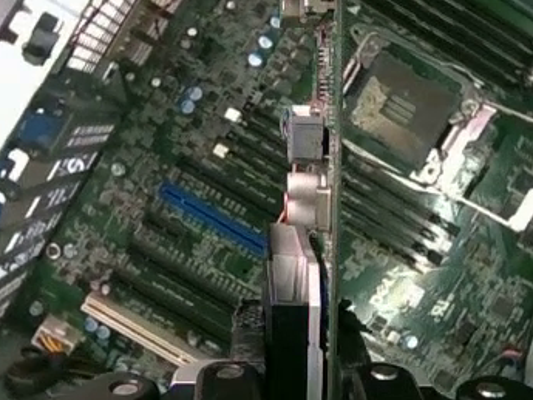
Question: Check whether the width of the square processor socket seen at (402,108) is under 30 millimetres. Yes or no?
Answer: no

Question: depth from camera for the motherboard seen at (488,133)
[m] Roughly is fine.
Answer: 0.37 metres

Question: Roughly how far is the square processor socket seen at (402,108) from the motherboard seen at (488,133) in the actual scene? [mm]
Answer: 56 millimetres

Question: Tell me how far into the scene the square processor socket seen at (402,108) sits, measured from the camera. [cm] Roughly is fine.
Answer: 37 centimetres

